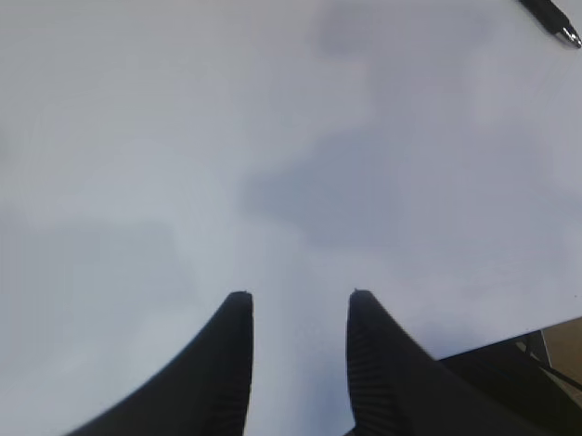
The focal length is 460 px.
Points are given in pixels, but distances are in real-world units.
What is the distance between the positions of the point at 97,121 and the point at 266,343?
5.82 inches

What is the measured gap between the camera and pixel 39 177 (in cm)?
23.8

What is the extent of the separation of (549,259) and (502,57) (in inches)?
4.75

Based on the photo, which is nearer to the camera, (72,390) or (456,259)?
(72,390)

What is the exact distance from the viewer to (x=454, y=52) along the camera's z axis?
26.6cm

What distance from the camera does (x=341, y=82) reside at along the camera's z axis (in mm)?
258

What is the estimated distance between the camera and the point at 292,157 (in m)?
0.251

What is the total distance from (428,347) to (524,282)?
0.067 metres

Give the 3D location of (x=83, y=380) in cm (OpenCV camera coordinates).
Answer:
(-10.3, 8.1, 23.1)

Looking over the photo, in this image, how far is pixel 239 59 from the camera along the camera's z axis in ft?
0.830

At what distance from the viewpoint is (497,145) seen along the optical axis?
0.264m

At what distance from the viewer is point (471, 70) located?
0.873 feet

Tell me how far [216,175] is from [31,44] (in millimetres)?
121

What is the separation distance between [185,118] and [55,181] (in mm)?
74

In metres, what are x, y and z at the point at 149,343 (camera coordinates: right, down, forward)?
(-0.072, 0.064, 0.236)

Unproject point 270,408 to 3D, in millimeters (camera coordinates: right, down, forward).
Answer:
(-10, 98, 239)

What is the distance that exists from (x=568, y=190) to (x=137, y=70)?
0.253m

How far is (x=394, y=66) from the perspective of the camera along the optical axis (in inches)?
10.30

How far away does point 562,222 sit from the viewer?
0.865 feet

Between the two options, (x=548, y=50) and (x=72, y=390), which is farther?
(x=548, y=50)
